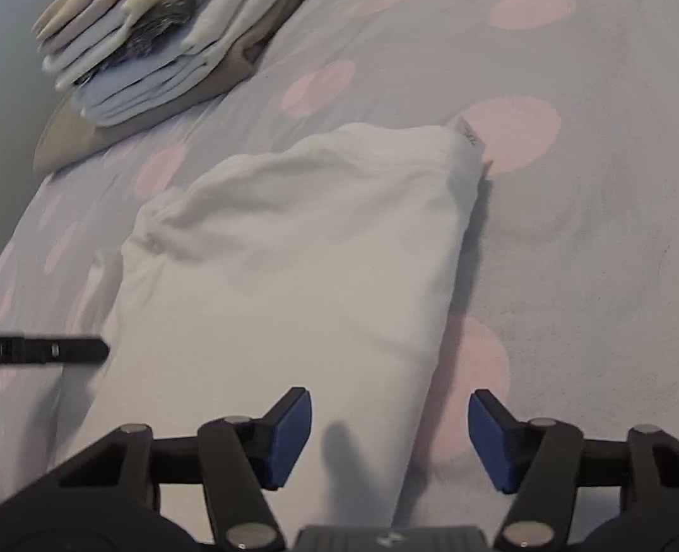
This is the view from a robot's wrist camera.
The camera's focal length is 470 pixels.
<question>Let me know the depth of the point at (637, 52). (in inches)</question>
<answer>9</answer>
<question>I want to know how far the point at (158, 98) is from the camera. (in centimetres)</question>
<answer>48</answer>
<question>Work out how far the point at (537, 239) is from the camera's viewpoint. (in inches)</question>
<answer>8</answer>
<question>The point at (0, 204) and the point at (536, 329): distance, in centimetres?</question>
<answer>167</answer>
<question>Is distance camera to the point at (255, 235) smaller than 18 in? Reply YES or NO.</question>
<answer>YES</answer>
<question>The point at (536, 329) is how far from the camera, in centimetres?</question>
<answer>18</answer>
